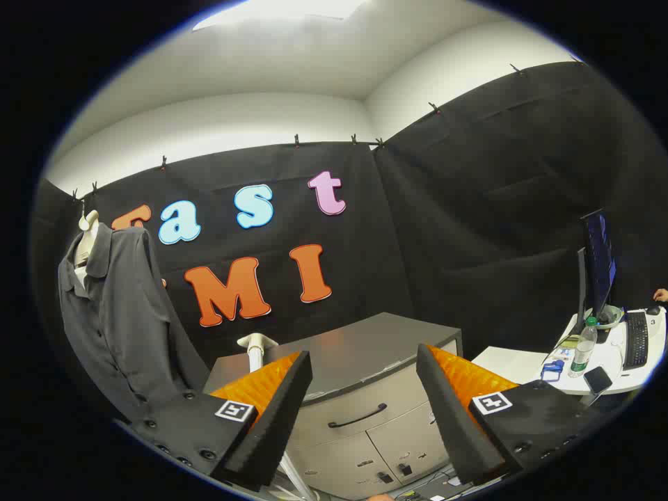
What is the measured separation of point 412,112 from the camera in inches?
56.80

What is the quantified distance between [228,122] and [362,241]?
5.009 feet

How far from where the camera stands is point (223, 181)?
3.637 feet

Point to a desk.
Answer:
(612, 355)

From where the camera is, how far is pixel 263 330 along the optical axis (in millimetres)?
1036

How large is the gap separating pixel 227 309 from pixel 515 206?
55.23 inches

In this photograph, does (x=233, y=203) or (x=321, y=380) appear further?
(x=233, y=203)

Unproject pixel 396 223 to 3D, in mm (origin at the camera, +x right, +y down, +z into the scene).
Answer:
(392, -201, 1385)

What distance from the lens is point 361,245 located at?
1.330 meters

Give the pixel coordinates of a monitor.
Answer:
(598, 261)

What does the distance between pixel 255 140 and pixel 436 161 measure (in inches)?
50.10

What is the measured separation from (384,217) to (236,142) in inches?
48.94

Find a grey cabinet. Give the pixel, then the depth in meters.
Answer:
[355, 390], 0.304 meters

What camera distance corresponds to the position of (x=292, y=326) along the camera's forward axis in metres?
1.096

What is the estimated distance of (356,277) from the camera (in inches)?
50.58

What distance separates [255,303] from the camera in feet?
3.451

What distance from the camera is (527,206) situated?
2.146 feet

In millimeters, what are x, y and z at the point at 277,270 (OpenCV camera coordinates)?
(-287, 113, 1133)

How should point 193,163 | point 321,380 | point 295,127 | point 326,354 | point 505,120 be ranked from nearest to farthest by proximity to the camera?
point 321,380
point 326,354
point 505,120
point 193,163
point 295,127

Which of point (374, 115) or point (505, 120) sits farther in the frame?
point (374, 115)

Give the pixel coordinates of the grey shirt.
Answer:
[118,313]
